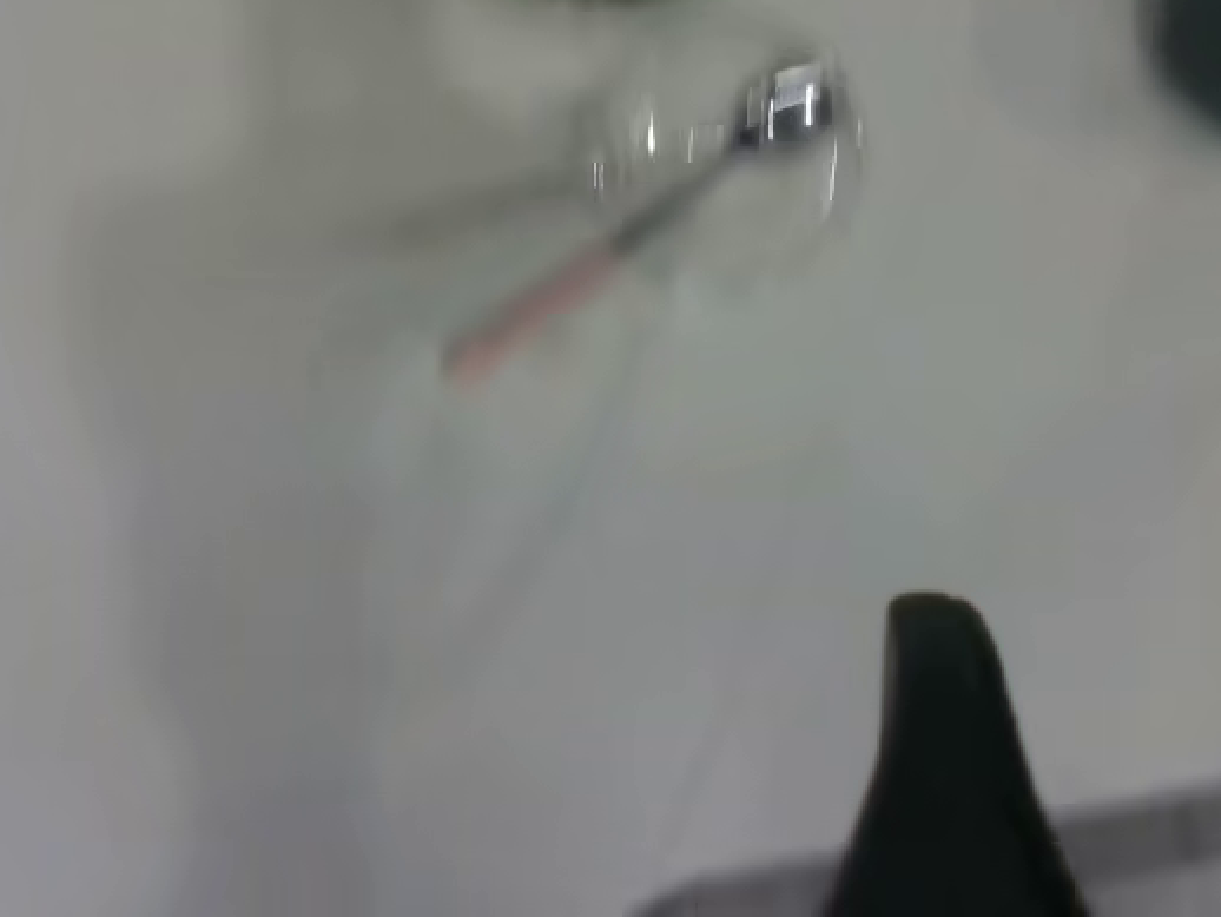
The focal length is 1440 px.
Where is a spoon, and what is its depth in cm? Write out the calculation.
Pixel: (788, 109)
Edge pixels: (445, 352), (835, 78)
Apparent size = sqrt((835 - 445)**2 + (352 - 78)**2) = 477 px
Physical size ~ 14.8 cm
Distance from the camera = focal length * physical size / apparent size = 1440 * 14.8 / 477 = 44.7 cm
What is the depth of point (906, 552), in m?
0.494
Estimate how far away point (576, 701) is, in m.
0.481
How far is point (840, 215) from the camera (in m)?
0.462
